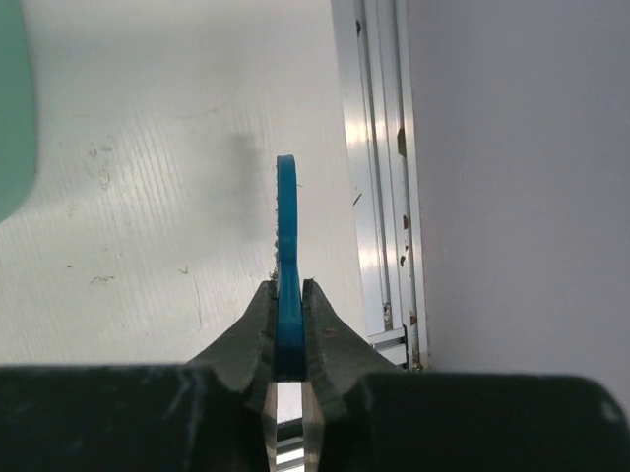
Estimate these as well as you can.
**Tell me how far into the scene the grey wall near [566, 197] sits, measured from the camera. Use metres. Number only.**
0.26

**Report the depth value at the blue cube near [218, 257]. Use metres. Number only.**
not in the image

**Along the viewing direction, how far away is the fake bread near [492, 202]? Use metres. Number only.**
not visible

